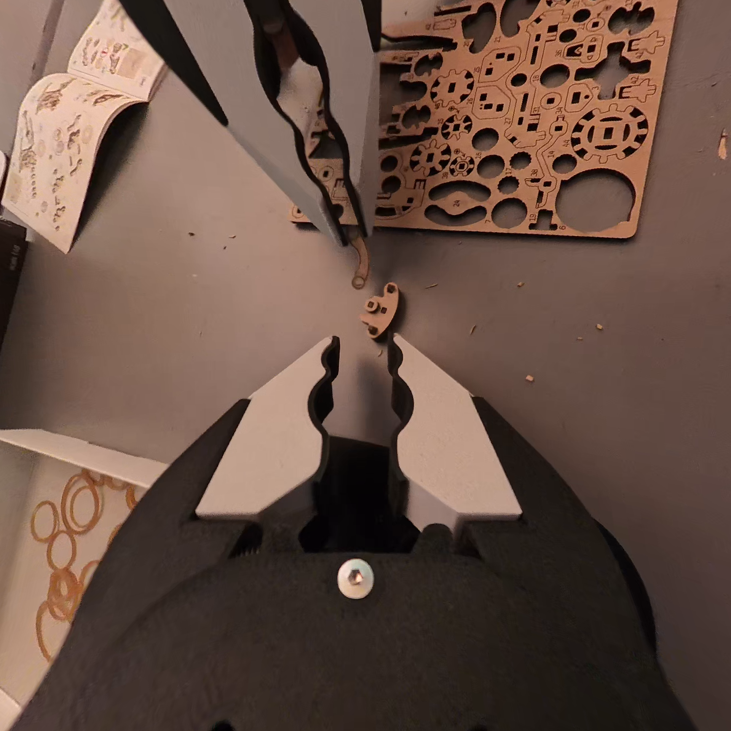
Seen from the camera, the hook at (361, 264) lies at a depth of 17.6 cm.
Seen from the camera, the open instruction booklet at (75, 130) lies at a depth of 26.2 cm.
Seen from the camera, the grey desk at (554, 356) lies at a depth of 14.2 cm.
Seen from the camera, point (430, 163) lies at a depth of 17.1 cm.
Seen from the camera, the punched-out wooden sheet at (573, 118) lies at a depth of 15.1 cm.
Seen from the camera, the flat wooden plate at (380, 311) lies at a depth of 16.3 cm.
